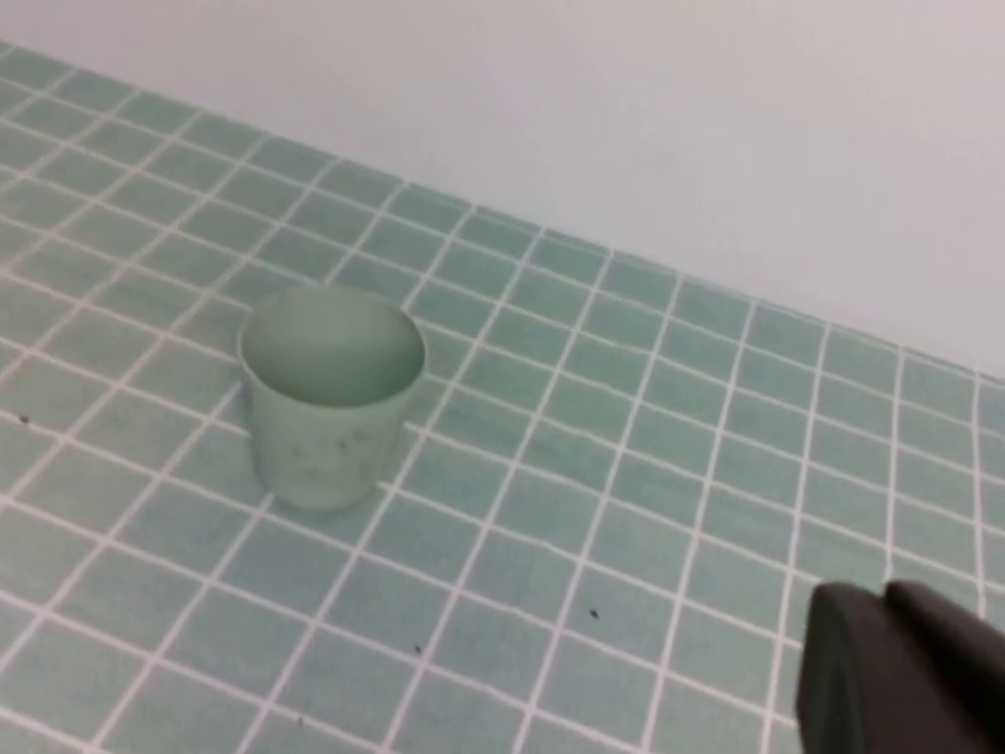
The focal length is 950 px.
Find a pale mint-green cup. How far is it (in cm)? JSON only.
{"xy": [333, 357], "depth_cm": 43.8}
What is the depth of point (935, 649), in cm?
9.7
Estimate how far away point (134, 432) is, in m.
0.45
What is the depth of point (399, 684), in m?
0.39
